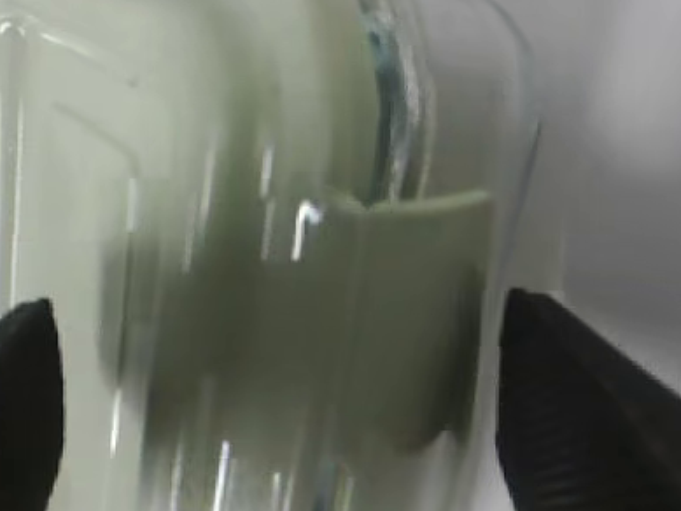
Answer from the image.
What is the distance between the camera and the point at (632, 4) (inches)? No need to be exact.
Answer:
5 in
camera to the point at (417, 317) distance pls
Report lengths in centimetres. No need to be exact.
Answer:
11 cm
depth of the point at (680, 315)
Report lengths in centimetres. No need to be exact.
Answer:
12 cm
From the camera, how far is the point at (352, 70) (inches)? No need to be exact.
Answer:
4 in
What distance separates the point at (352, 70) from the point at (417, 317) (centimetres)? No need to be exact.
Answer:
3 cm
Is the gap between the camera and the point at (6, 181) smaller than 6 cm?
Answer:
no
